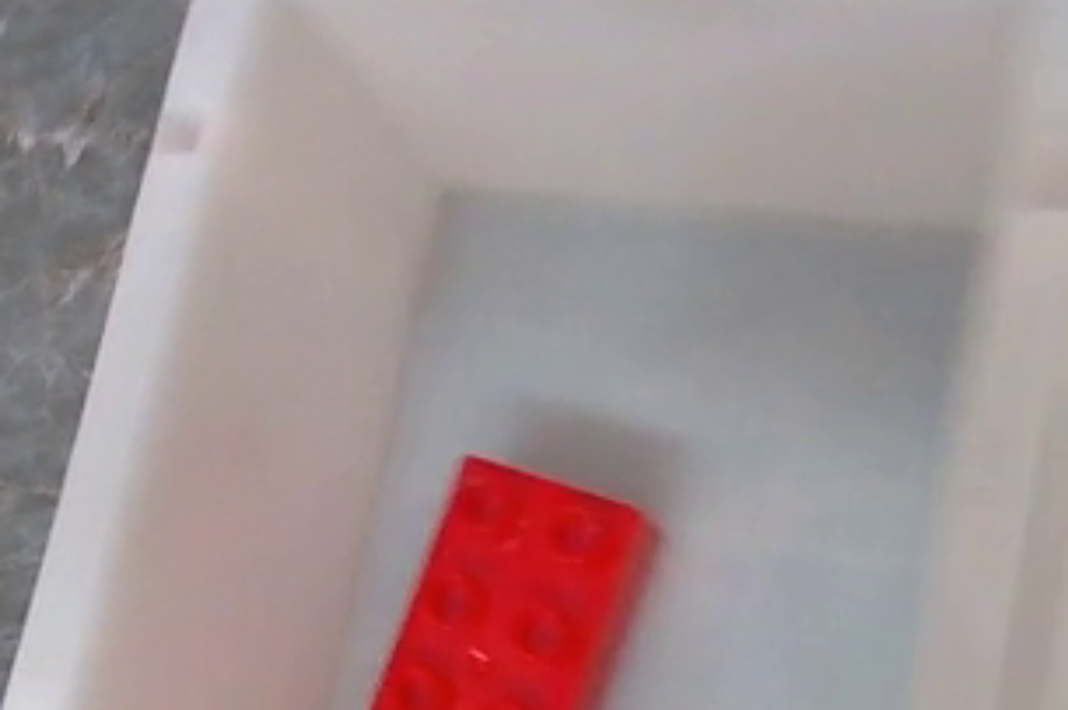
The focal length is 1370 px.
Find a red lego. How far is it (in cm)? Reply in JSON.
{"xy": [534, 568], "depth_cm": 21.8}
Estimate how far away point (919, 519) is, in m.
0.216
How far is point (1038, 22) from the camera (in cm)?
15.0
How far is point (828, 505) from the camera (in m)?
0.222
